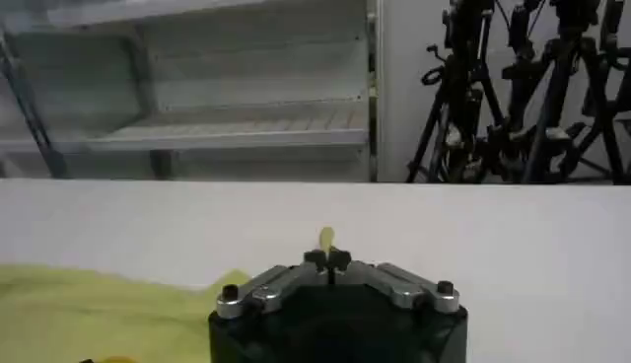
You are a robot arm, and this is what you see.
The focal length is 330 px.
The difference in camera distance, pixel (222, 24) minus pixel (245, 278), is 0.89 m.
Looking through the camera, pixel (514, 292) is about 0.24 m away.
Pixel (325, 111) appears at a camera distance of 1.09 m.
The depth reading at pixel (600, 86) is 0.89 m.
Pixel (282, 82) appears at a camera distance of 1.21 m.
